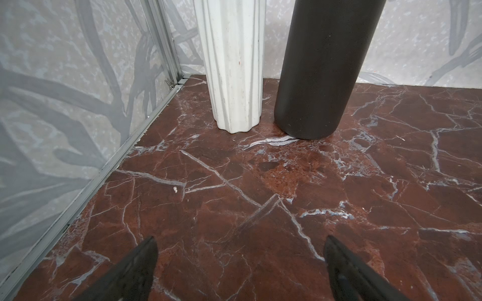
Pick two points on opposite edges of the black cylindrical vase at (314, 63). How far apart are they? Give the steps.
Physical span ≈ 8.8 cm
Opposite edges: (284, 57), (358, 72)
Span in pixels = √((358 − 284)² + (72 − 57)²) = 76 px
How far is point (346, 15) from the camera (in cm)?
15.4
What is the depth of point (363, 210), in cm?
18.2
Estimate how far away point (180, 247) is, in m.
0.17
